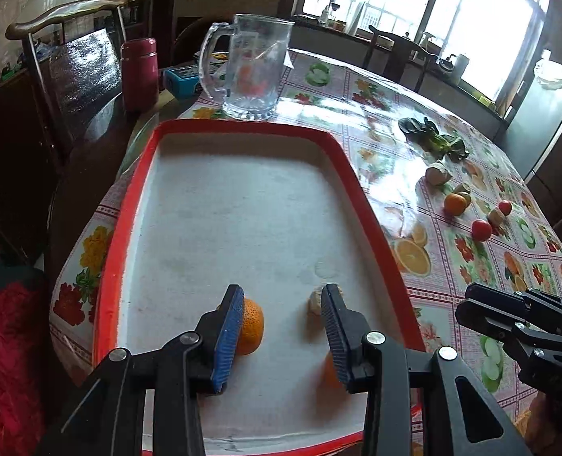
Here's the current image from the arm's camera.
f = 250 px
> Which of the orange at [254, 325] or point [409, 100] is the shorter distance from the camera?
the orange at [254, 325]
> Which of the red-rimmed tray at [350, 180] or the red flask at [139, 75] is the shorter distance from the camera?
the red-rimmed tray
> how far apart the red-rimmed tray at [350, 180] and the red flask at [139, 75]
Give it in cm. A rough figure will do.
38 cm
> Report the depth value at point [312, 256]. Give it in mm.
204 mm
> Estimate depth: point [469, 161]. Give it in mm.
425 mm
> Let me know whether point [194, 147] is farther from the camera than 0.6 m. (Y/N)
N
